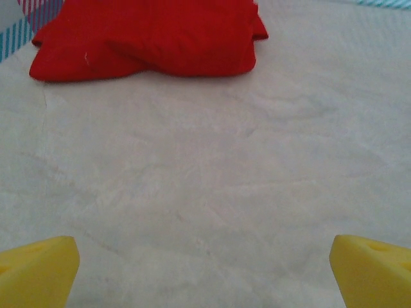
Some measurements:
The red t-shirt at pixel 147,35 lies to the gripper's left.
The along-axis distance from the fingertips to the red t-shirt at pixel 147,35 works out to 18.2 cm.
